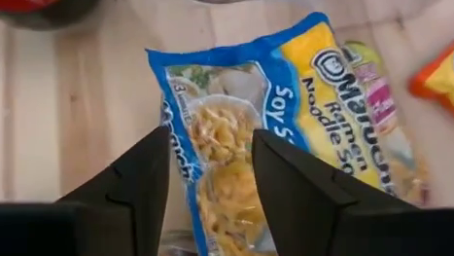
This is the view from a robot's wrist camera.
> can u tell if the packet near [453, 81] is left or right of gripper
Tell me briefly.
The answer is right.
> Is the gripper going to be short of the packet near [453, 81] even after moving 0.06 metres in the direction it points?
Yes
